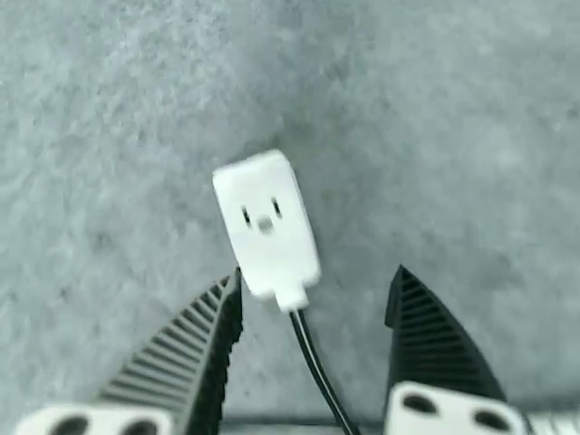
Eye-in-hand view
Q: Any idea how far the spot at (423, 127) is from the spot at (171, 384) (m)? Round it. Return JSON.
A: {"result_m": 0.14}
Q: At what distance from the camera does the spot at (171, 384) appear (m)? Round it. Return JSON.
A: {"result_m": 0.08}
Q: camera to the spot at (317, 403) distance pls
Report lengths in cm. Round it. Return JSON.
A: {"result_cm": 17}
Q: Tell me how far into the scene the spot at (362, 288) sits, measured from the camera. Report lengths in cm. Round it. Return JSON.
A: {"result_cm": 17}
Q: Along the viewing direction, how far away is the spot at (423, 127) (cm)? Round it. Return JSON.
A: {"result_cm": 17}
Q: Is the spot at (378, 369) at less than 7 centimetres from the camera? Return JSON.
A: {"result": false}
